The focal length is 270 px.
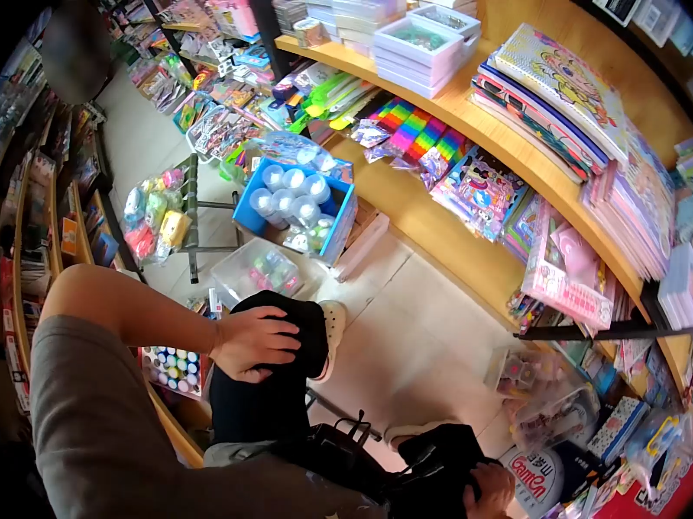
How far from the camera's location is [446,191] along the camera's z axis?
45.0 cm

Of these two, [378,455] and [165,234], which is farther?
[378,455]

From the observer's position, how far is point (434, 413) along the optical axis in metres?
0.76

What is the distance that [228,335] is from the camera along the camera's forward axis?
33.6cm

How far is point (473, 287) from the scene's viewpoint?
76.8cm

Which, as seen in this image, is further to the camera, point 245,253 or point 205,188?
point 205,188

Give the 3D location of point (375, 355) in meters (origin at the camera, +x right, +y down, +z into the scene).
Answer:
(0.090, 0.307, 0.814)

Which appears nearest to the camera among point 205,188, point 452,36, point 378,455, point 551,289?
point 452,36

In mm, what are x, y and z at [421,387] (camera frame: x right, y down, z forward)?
(241, 424, 784)

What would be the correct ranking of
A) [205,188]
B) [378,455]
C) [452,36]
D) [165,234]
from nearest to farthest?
1. [452,36]
2. [165,234]
3. [378,455]
4. [205,188]

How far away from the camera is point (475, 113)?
293 millimetres

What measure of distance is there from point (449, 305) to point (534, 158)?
598mm

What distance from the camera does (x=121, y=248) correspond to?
90.9 cm

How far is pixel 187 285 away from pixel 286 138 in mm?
724

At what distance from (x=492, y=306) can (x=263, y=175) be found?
2.466ft

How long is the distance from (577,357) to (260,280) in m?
1.11

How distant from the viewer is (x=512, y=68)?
190 mm

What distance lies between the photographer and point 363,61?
0.34m

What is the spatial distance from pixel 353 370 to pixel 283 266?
1.334 feet

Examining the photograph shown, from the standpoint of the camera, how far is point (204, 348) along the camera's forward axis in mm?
316

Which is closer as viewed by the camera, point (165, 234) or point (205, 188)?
point (165, 234)

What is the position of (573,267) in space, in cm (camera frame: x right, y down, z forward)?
(37.2, 1.3, 32.2)

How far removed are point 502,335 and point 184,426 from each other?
3.748 feet
